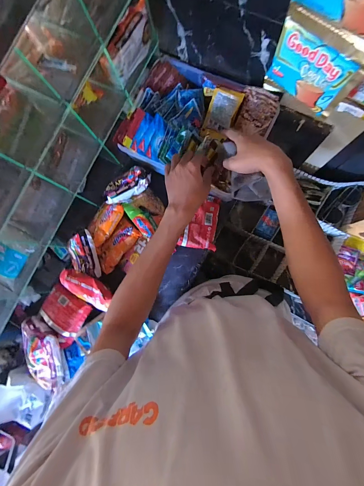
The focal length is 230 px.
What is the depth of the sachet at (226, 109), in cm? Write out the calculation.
Endpoints: (230, 89), (217, 131)
Actual span: about 10.8 cm
Span in the image = sqrt((230 - 217)^2 + (131 - 89)^2) = 44 px
Distance = focal length * actual span / span in the image = 230 * 10.8 / 44 = 56.5 cm
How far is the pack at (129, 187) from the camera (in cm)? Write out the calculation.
Endpoints: (105, 201), (147, 172)
Actual span: about 12.3 cm
Span in the image = sqrt((147 - 105)^2 + (201 - 172)^2) = 51 px
Distance = focal length * actual span / span in the image = 230 * 12.3 / 51 = 55.5 cm
